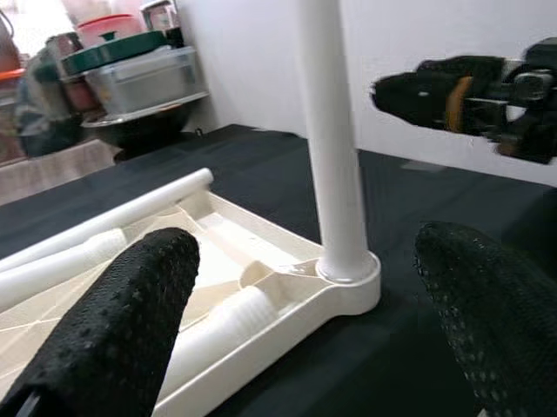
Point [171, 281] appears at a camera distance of 8.1 centimeters.
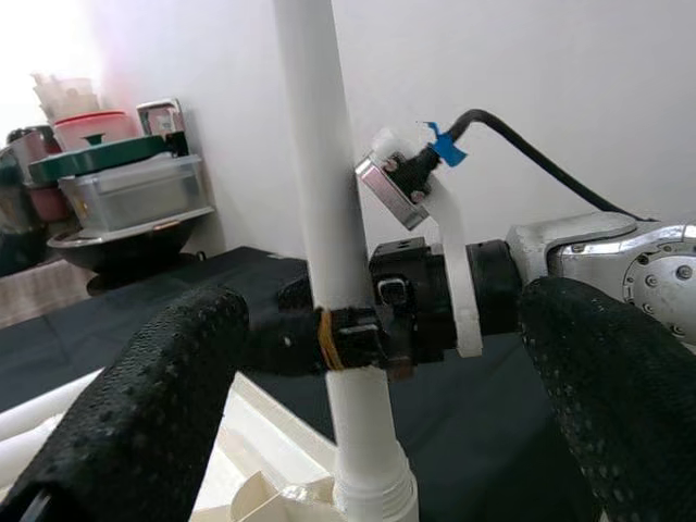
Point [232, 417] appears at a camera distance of 39.5 centimeters.
